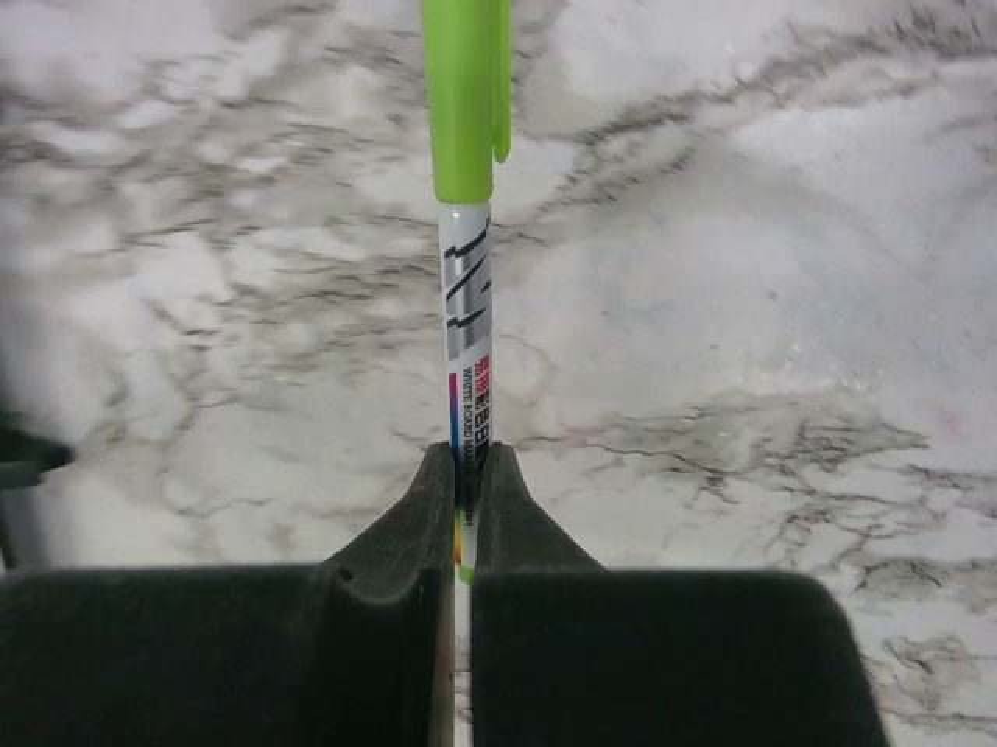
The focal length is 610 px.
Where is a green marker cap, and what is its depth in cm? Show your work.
Location: (465, 31)
Edge pixels: (429, 101), (510, 101)
Size in the image = 510 - 429 = 81 px
True size ≈ 1.4 cm
Depth = focal length · true size / size in the image = 610 · 1.4 / 81 = 10.5 cm
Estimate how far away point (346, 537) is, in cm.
26.4
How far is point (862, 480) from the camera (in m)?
0.205
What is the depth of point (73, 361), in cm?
26.7
